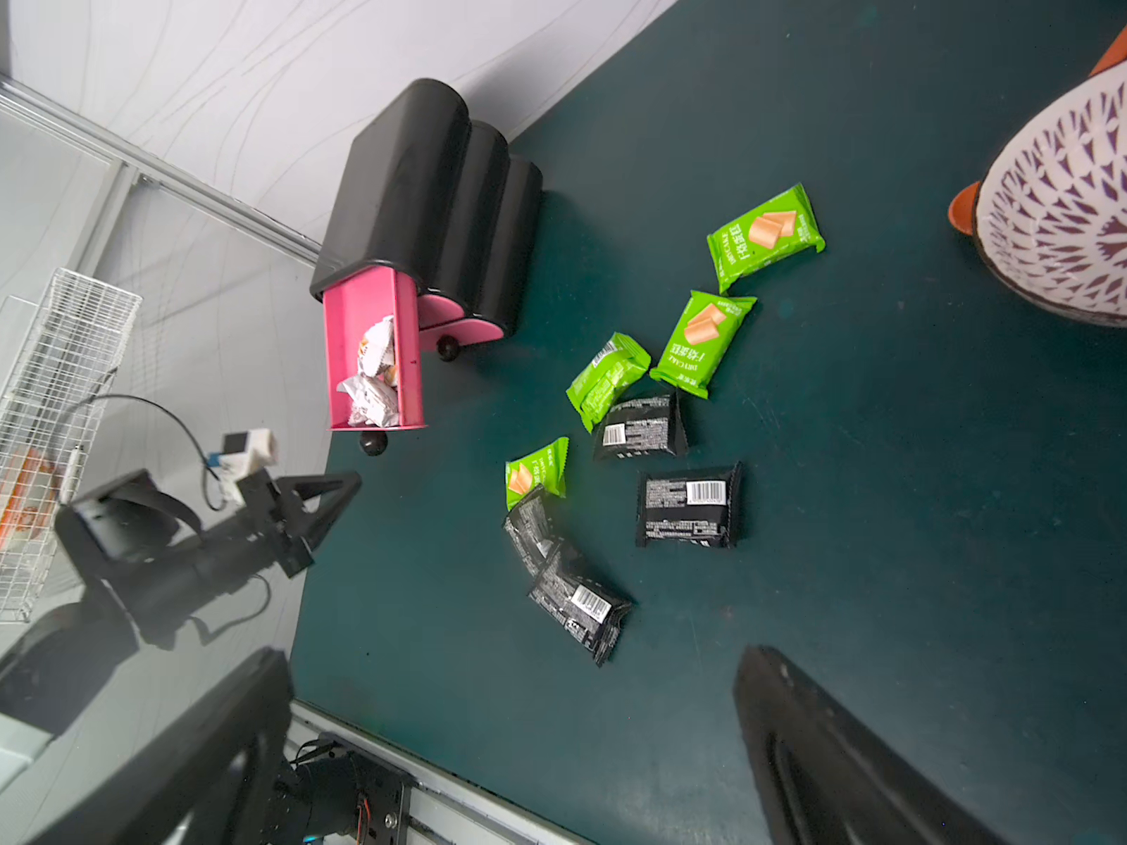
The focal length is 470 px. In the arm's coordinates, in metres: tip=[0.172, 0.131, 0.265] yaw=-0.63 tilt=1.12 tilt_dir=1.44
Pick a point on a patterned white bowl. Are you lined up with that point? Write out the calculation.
Patterned white bowl: at (1046, 177)
Where the gripper would land if lowered vertically: (840, 670)
Offset right in the image: about 0.148 m
Offset up in the image: about 0.199 m
Image right, in the arm's axes = (cos(yaw), sin(yaw)) = (cos(-0.63), sin(-0.63)) = (0.808, -0.589)
Image up, in the arm's axes = (-sin(yaw), cos(yaw)) = (0.589, 0.808)
Move = offset right * image right + offset up * image up = 0.148 * (0.808, -0.589) + 0.199 * (0.589, 0.808) = (0.237, 0.074) m
New position = tip + move = (0.172, 0.131) + (0.237, 0.074) = (0.409, 0.205) m
Length of the move = sqrt(0.237^2 + 0.074^2) = 0.248 m
Lined up (within 0.02 m)? 0.248 >= 0.02, so no
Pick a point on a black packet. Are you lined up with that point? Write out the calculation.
Black packet: at (689, 500)
Where the gripper would land if lowered vertically: (840, 670)
Offset right in the image: about -0.063 m
Offset up in the image: about 0.100 m
Image right, in the arm's axes = (cos(yaw), sin(yaw)) = (cos(-0.63), sin(-0.63)) = (0.808, -0.589)
Image up, in the arm's axes = (-sin(yaw), cos(yaw)) = (0.589, 0.808)
Move = offset right * image right + offset up * image up = -0.063 * (0.808, -0.589) + 0.100 * (0.589, 0.808) = (0.008, 0.118) m
New position = tip + move = (0.172, 0.131) + (0.008, 0.118) = (0.180, 0.249) m
Length of the move = sqrt(0.008^2 + 0.118^2) = 0.118 m
Lined up (within 0.02 m)? 0.118 >= 0.02, so no
